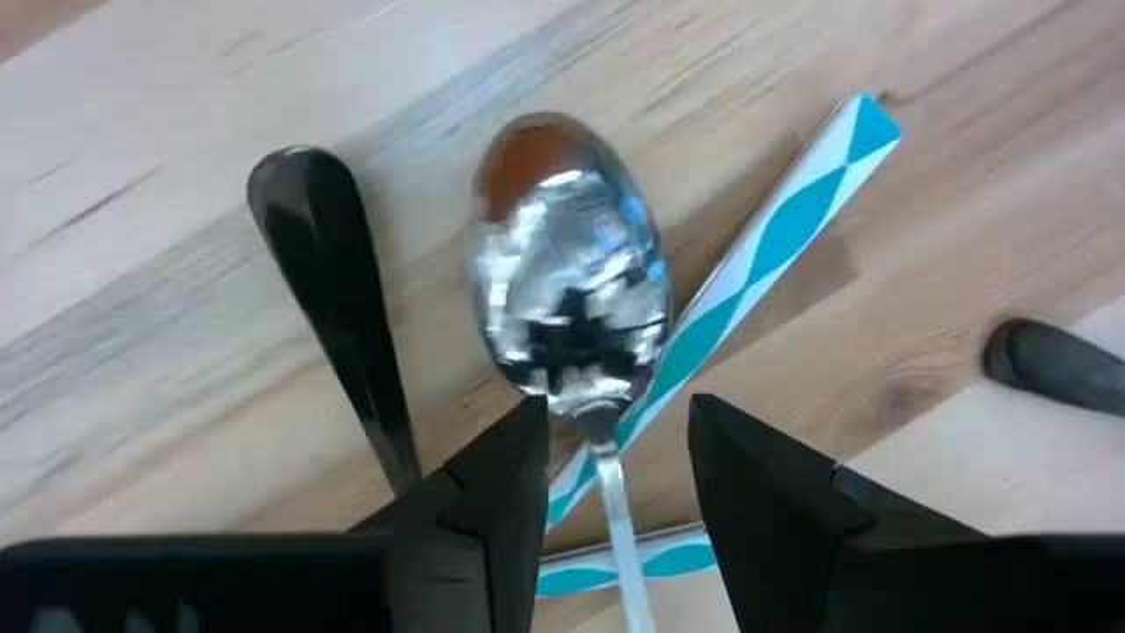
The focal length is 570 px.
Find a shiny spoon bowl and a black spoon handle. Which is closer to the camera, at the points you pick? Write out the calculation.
Shiny spoon bowl: pixel (568, 266), depth ≈ 10.8 cm
Black spoon handle: pixel (1041, 359), depth ≈ 14.9 cm
Compare the depths: 10.8 < 14.9
Closer: shiny spoon bowl
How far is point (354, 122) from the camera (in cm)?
11.9
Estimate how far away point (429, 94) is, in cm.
12.0
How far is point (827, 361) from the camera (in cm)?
14.4
